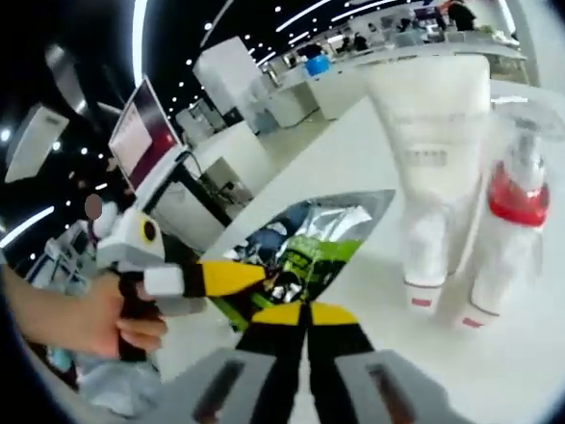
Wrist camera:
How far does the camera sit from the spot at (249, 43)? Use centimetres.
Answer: 392.1 cm.
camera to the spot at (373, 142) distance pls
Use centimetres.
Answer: About 36.7 cm.
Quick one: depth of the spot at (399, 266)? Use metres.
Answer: About 0.177 m from the camera.
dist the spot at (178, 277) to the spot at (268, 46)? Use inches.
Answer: About 236.6 in apart.
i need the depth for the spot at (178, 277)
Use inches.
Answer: Depth: 5.3 in.
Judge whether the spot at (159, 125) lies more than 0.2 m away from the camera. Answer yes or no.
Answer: Yes.
